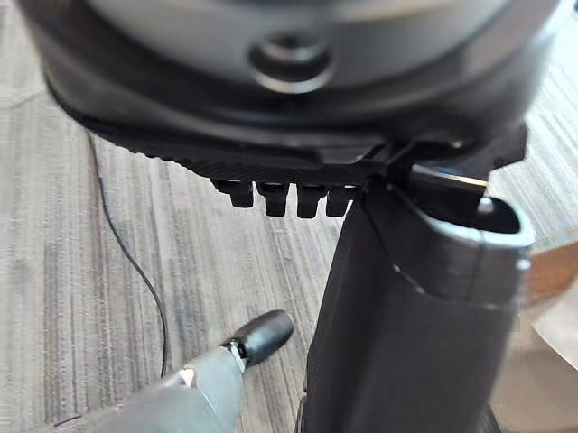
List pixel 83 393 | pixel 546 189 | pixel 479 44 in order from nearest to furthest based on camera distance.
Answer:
pixel 479 44 → pixel 83 393 → pixel 546 189

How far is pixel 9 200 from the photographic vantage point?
1.734 feet

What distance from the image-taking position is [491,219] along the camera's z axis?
53 millimetres

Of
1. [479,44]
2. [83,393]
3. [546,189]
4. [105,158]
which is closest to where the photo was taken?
[479,44]

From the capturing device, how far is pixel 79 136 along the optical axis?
1.964 ft

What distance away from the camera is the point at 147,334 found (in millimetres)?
508

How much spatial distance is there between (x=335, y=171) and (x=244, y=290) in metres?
0.545

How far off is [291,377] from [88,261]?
46.1 centimetres

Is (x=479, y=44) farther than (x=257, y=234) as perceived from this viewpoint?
No

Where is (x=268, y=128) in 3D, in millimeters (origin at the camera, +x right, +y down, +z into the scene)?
(-6, -20, 53)

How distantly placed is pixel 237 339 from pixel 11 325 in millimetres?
400

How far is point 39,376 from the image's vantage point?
0.452 metres

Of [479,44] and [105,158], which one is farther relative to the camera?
[105,158]

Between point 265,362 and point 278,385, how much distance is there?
0.166ft

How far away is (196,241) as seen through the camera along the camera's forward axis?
58.3 centimetres

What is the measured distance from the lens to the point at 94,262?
52.6cm

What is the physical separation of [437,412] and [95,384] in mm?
612

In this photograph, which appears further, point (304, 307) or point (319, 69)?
point (304, 307)

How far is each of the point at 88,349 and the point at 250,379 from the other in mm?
296

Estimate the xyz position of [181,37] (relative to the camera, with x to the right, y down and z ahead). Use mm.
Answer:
(-18, -30, 41)

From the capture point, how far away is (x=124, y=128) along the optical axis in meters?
0.054

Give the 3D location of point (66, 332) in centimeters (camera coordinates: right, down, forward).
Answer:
(-42.2, 18.2, 48.0)

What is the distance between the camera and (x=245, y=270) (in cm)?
58.9
